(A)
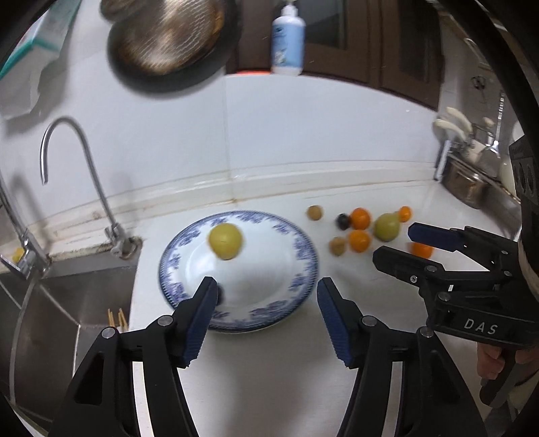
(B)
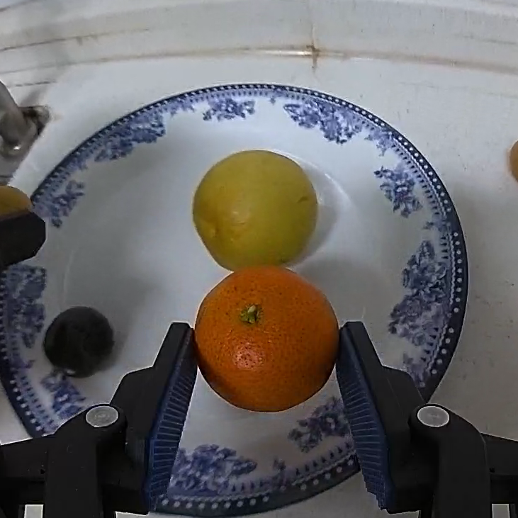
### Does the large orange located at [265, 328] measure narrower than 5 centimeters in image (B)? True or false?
True

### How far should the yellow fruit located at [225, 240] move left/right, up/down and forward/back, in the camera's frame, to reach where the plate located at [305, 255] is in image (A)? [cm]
Right by 10.8 centimeters, down by 2.2 centimeters, forward by 1.1 centimeters

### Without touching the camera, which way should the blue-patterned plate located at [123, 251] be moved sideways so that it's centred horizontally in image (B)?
Right

